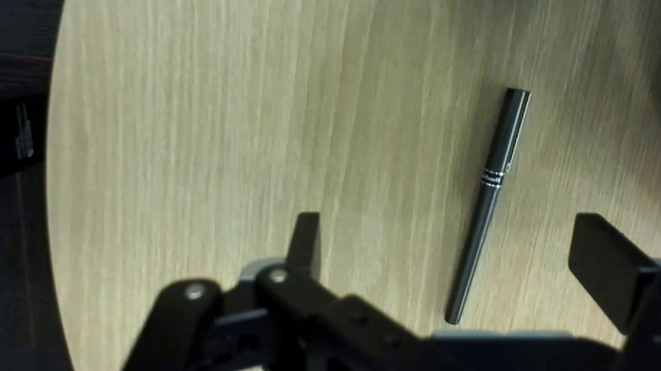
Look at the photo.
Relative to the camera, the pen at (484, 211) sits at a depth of 24 cm.
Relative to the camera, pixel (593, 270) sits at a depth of 14 cm.
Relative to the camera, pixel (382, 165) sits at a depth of 25 cm.
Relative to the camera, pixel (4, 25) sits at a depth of 96 cm.
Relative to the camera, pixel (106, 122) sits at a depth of 25 cm.
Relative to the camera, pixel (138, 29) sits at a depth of 23 cm.
